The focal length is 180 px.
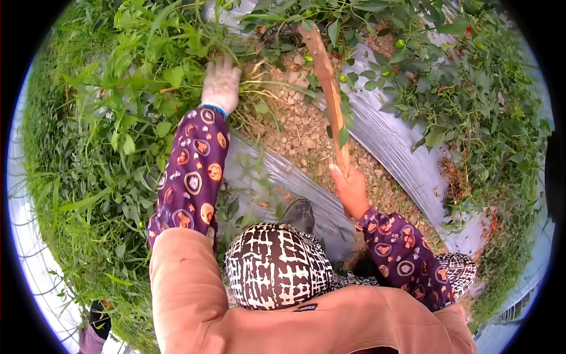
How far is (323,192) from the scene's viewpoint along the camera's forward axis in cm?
57.1

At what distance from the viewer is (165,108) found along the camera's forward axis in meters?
0.35

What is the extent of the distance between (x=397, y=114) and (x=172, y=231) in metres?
0.56

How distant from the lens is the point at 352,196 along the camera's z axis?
1.206 ft

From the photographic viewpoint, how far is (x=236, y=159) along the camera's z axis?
1.670ft

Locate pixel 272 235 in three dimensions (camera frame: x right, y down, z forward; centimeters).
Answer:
(-1.3, 6.5, 19.7)

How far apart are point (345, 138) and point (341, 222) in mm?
350

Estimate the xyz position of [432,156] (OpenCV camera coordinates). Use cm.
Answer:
(48.2, -6.9, 43.9)

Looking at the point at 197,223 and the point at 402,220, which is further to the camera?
the point at 402,220

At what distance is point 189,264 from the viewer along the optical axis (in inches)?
6.83

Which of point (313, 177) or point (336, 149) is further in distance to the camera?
point (313, 177)

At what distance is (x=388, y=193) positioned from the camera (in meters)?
0.59

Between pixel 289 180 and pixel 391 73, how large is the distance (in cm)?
43.7

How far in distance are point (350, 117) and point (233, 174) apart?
0.36 meters

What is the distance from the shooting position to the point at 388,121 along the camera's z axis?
1.403ft

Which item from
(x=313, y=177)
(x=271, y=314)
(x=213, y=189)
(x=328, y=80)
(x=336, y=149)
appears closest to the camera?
(x=271, y=314)

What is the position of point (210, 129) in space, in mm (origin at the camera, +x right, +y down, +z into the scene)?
(-137, -90, 310)

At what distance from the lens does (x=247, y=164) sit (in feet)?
1.68

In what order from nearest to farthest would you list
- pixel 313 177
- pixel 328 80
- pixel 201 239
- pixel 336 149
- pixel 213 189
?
1. pixel 201 239
2. pixel 213 189
3. pixel 328 80
4. pixel 336 149
5. pixel 313 177

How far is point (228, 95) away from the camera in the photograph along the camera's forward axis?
1.254 feet

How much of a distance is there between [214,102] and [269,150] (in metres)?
0.23

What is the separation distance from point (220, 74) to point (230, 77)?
28mm

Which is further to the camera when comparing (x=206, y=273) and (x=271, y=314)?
(x=206, y=273)
